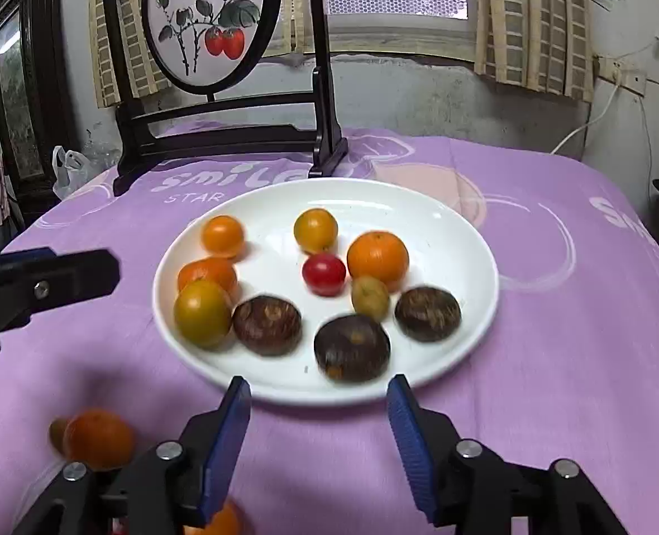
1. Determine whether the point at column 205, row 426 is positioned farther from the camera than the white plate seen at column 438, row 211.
No.
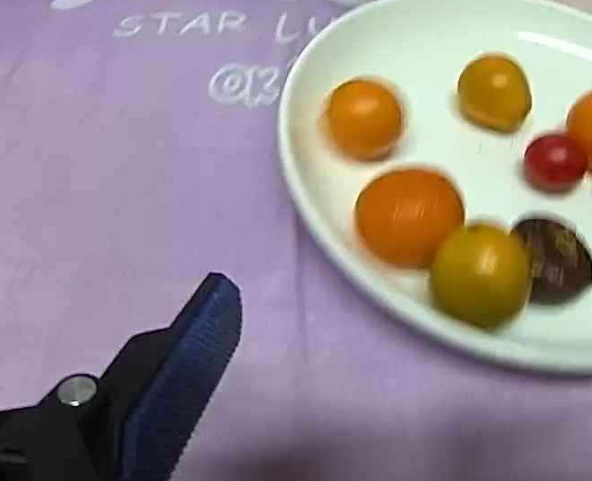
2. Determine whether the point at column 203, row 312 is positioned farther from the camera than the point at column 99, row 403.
Yes.
